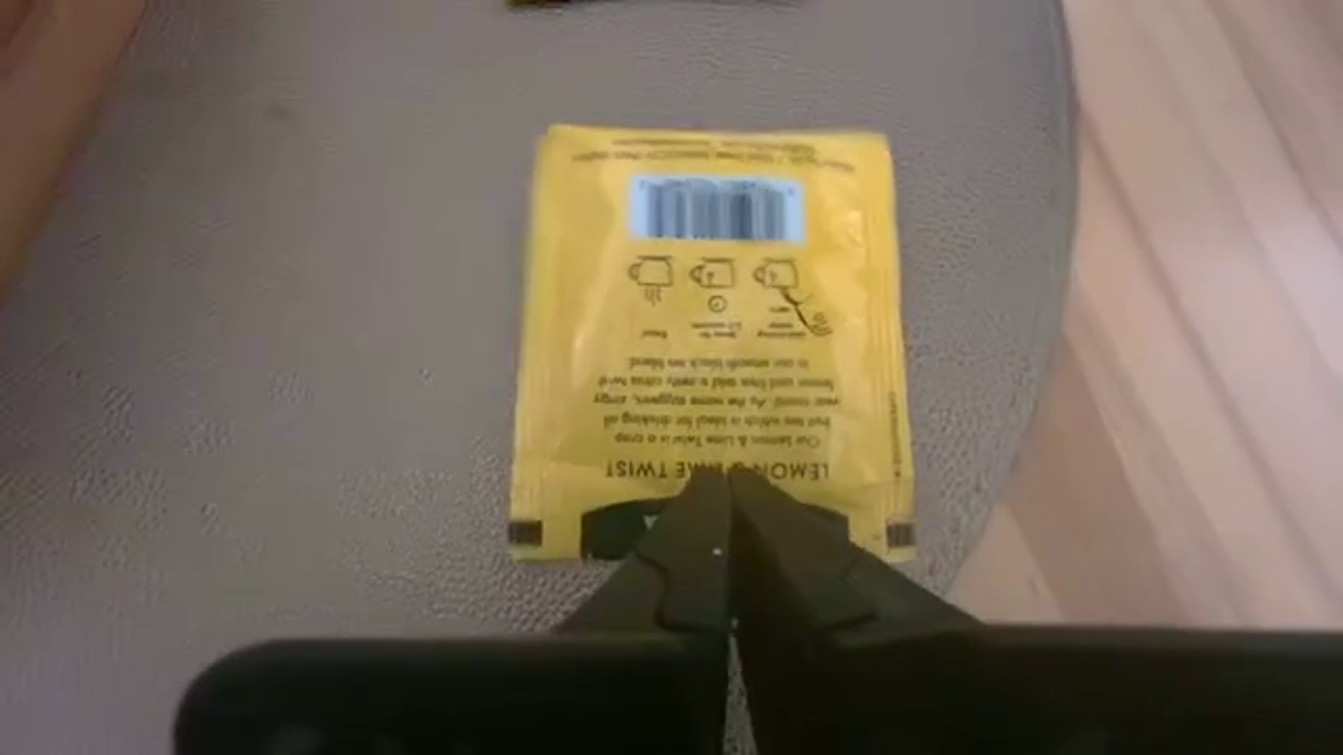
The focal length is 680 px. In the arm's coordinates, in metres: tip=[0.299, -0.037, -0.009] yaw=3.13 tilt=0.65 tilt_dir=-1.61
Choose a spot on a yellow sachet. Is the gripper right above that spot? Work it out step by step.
Yellow sachet: at (716, 344)
Where the gripper would land: (729, 498)
Error right in the picture ≈ -0.002 m
Error up in the picture ≈ 0.024 m
Picture right, in the arm's axes = (cos(yaw), sin(yaw)) = (cos(3.13), sin(3.13)) = (-1.000, 0.012)
Picture up, in the arm's axes = (-sin(yaw), cos(yaw)) = (-0.012, -1.000)
Move = error right × picture right + error up × picture up = -0.002 × (-1.000, 0.012) + 0.024 × (-0.012, -1.000) = (0.002, -0.024) m
New position = tip + move = (0.299, -0.037) + (0.002, -0.024) = (0.301, -0.061) m
Length of the move = √(0.002² + (-0.024)²) = 0.024 m
Lined up (within 0.02 m)? 0.024 ≥ 0.02, so no
